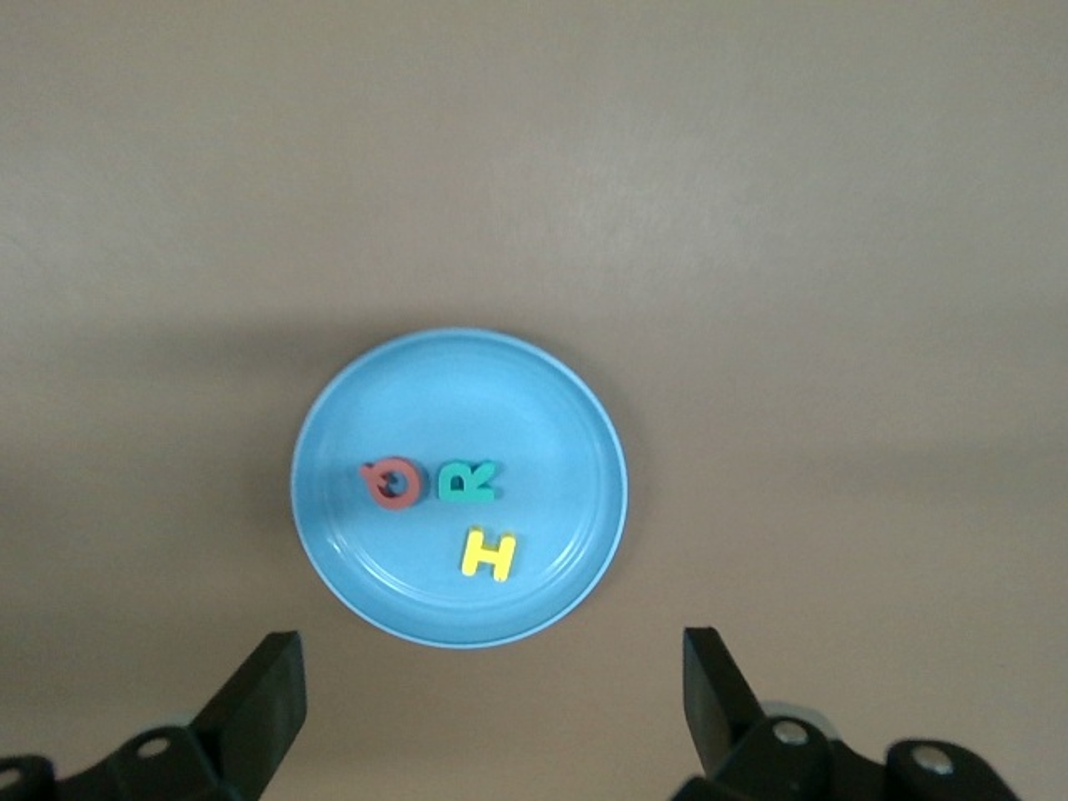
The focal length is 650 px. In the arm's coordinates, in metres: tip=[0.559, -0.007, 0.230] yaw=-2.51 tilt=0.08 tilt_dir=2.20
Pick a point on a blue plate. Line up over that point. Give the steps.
Blue plate: at (551, 416)
Spot straight below the gripper: (515, 426)
Offset right in the picture: about 0.021 m
Offset up in the picture: about 0.005 m
Picture right, in the arm's axes = (cos(yaw), sin(yaw)) = (cos(-2.51), sin(-2.51)) = (-0.807, -0.590)
Picture up, in the arm's axes = (-sin(yaw), cos(yaw)) = (0.590, -0.807)
Move = offset right * picture right + offset up * picture up = 0.021 * (-0.807, -0.590) + 0.005 * (0.590, -0.807) = (-0.014, -0.016) m
New position = tip + move = (0.559, -0.007) + (-0.014, -0.016) = (0.545, -0.023) m
Distance to move = sqrt((-0.014)^2 + (-0.016)^2) = 0.021 m
Already lined up (within 0.02 m)? 0.021 >= 0.02, so no
